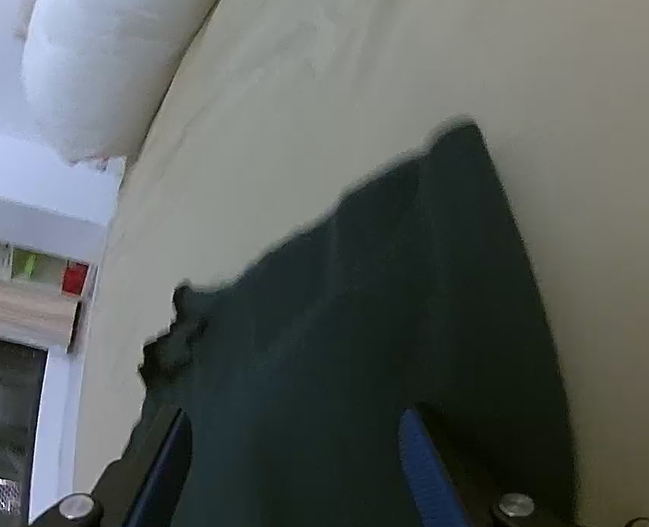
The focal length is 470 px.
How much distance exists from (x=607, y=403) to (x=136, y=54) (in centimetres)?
106.0

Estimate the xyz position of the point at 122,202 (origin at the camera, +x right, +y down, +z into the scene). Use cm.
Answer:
(-49.1, -15.5, 107.7)

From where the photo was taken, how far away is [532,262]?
107mm

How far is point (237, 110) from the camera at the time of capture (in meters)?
0.40

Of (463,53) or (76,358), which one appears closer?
(463,53)

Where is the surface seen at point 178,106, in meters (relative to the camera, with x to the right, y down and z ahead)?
(-0.242, -0.268, 0.737)

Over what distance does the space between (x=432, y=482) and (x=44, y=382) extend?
2.71m

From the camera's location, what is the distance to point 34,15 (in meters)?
0.92

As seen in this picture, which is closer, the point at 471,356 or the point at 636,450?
the point at 636,450

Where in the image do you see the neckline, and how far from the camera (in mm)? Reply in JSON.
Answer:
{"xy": [178, 338], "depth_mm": 312}

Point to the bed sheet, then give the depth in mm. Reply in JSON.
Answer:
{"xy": [637, 70], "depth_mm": 89}

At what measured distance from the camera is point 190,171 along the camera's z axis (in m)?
0.50

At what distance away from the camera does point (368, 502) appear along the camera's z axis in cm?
12.5

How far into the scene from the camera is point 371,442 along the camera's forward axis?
0.13m

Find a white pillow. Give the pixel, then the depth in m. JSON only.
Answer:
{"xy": [116, 9], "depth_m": 0.812}

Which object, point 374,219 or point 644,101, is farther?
point 374,219

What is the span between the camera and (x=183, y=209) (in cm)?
46.9

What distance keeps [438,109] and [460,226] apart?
0.06m

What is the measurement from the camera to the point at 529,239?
110 millimetres

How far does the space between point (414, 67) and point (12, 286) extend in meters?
2.67

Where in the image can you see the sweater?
[354, 392]
